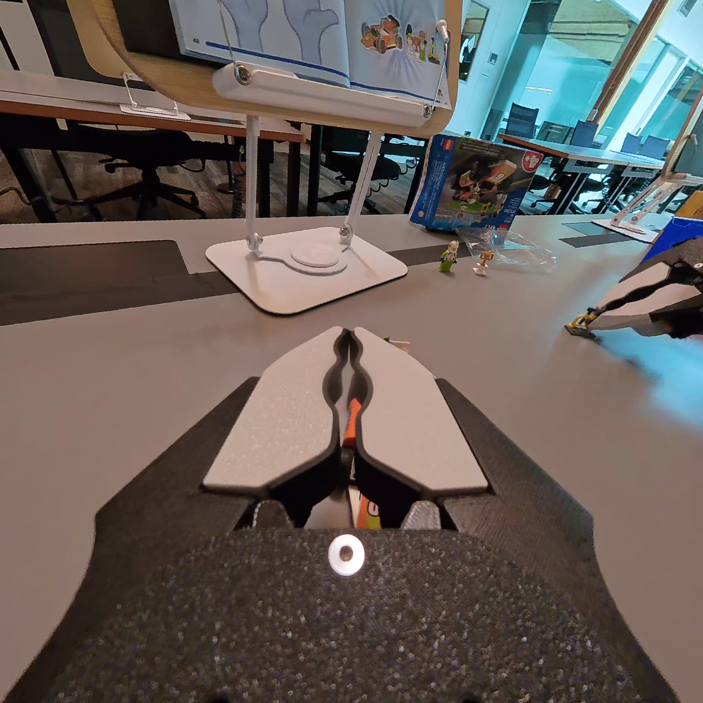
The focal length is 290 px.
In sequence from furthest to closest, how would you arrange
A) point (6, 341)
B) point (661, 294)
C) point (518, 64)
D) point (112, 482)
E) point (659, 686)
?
point (518, 64) → point (661, 294) → point (6, 341) → point (112, 482) → point (659, 686)

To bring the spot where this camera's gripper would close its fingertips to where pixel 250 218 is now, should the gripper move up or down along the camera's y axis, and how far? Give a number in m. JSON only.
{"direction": "up", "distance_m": 0.139}

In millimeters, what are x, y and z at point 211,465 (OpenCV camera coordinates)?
(-32, 26, 67)

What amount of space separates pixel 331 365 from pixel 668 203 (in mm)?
7352

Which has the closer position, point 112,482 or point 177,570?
point 177,570

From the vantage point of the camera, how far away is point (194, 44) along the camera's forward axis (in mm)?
195

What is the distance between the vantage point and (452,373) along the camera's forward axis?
273 mm

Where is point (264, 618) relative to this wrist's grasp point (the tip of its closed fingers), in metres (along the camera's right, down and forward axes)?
(-0.011, 0.047, -0.102)

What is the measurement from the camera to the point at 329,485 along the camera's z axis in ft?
0.247

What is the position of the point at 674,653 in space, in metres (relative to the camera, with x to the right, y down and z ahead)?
(0.160, 0.150, 0.147)

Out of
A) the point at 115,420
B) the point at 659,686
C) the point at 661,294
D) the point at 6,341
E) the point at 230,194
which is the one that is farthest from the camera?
the point at 230,194

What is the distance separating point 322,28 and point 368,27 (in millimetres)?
56

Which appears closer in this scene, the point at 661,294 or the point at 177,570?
the point at 177,570

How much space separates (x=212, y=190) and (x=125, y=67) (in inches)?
60.53

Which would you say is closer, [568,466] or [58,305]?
[568,466]

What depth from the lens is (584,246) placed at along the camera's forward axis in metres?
0.693

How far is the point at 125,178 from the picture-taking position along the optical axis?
2.400 metres

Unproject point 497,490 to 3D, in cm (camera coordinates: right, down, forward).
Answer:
(3.1, 3.0, 6.4)

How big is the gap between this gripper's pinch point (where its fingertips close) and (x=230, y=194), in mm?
2947

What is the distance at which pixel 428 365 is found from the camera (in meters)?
0.277

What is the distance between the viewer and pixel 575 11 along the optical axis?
4.158 metres

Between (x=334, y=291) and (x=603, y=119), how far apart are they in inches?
232.57

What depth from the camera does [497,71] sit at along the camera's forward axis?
15.845ft

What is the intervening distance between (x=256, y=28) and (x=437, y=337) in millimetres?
286

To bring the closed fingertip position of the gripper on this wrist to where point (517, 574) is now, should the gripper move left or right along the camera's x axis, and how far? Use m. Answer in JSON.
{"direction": "right", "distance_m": 0.028}

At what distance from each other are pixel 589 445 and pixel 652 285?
22.2 cm

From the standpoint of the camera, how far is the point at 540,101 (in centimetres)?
472.1
